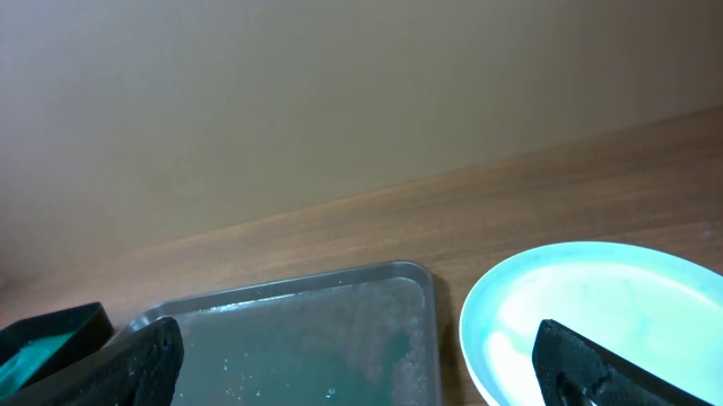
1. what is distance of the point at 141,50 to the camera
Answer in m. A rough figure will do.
I'd estimate 0.56 meters.
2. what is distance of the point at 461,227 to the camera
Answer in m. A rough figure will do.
I'd estimate 0.46 meters.
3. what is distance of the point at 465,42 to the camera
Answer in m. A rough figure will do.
I'd estimate 0.51 meters.
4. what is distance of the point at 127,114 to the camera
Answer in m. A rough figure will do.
I'd estimate 0.62 meters.
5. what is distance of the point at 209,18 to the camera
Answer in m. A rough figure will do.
I'd estimate 0.53 meters.
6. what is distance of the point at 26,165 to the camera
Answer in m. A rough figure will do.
I'd estimate 0.69 meters.
